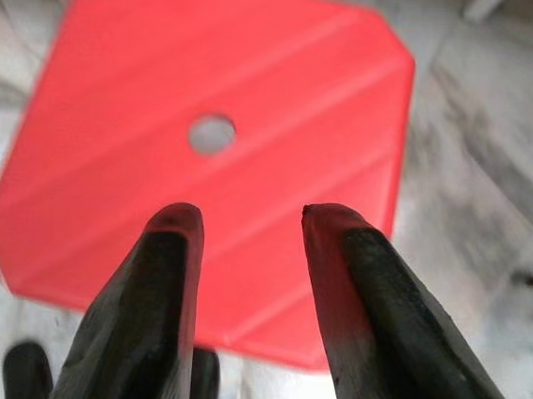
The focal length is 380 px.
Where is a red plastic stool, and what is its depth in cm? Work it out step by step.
Pixel: (209, 130)
Edge pixels: (29, 106), (394, 206)
Size in pixels = √((394 − 29)² + (206 − 106)²) = 378 px
True size ≈ 26.4 cm
Distance from the camera = focal length × true size / size in pixels = 380 × 26.4 / 378 = 26.5 cm
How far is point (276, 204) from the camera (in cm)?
25.0
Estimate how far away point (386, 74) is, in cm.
27.6
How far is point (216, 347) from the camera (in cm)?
23.0
